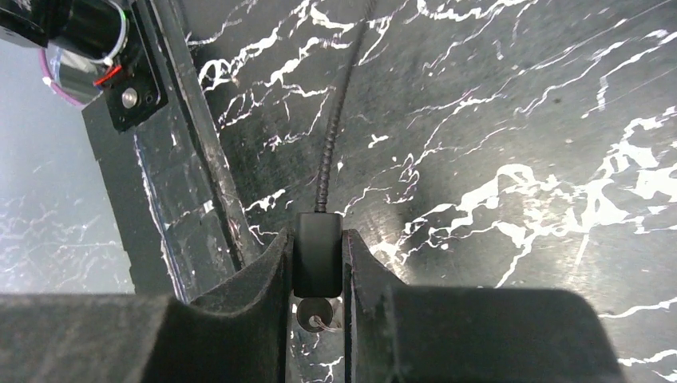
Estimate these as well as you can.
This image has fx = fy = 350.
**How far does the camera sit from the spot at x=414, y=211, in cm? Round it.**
25 cm

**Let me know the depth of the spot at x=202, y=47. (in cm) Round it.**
33 cm

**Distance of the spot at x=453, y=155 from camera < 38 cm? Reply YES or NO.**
YES

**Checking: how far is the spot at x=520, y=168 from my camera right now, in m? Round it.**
0.23 m

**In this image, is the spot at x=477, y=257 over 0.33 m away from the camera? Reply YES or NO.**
NO

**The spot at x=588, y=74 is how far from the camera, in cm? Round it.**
21 cm

